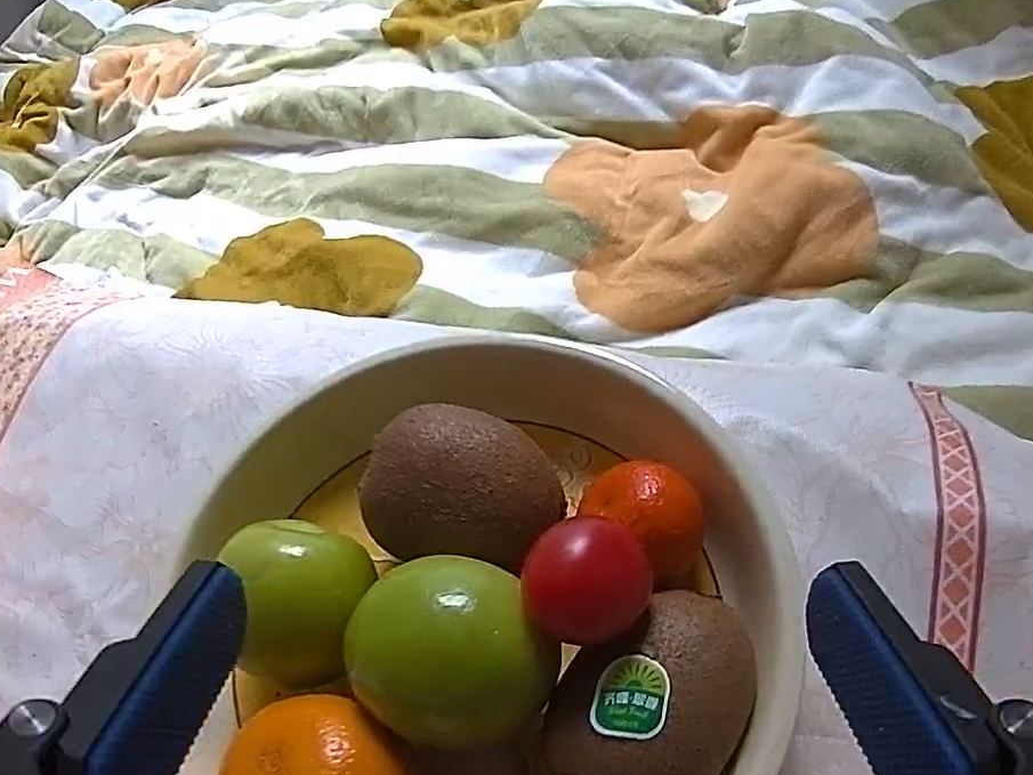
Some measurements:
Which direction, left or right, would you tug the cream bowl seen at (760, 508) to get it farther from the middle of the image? right
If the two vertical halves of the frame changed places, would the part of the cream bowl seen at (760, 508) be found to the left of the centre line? yes
